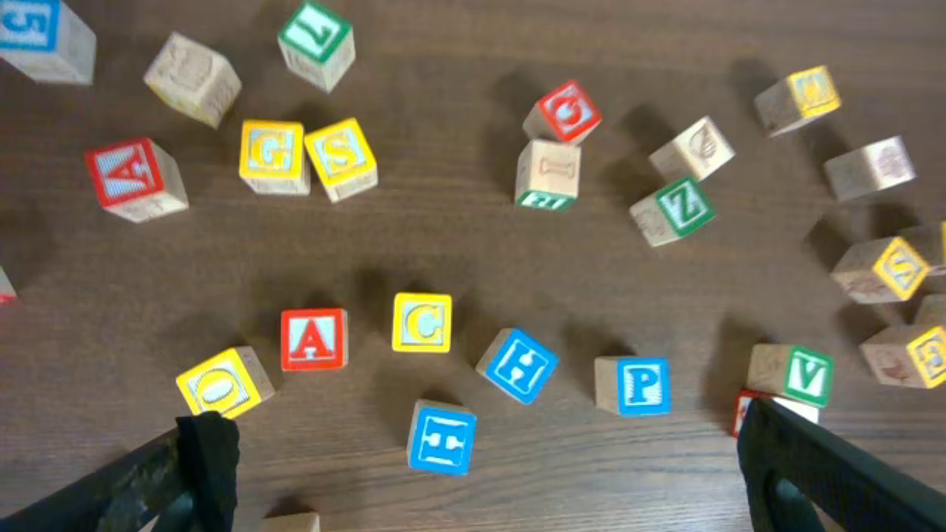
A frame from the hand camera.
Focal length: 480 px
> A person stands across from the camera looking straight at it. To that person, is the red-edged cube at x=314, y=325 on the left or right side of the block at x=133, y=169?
left
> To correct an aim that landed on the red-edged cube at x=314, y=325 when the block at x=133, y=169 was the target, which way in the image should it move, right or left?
left
